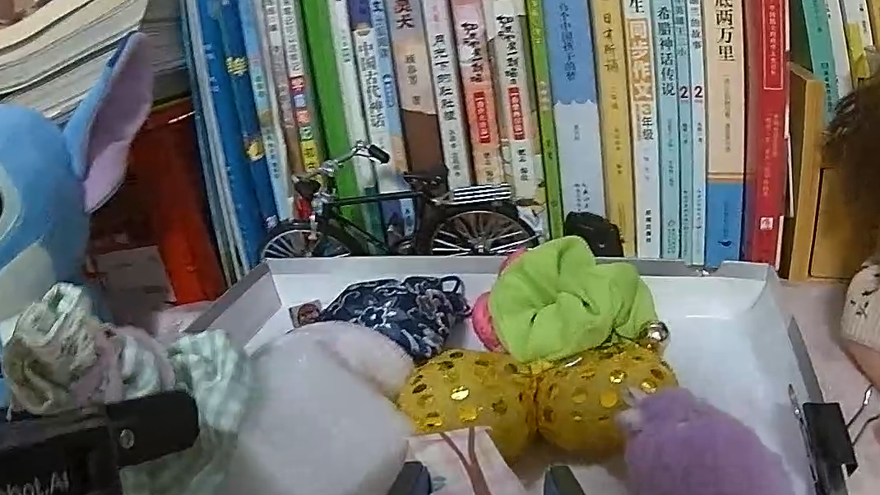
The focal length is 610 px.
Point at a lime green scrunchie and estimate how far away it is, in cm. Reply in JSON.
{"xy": [567, 301], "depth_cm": 25.1}
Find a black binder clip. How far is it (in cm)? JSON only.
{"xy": [826, 445], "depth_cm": 18.4}
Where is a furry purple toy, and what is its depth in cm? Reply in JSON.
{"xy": [698, 458], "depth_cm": 15.2}
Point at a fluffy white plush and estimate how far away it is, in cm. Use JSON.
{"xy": [320, 417], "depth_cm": 20.3}
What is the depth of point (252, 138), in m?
0.346
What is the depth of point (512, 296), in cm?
26.5
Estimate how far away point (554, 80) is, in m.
0.344
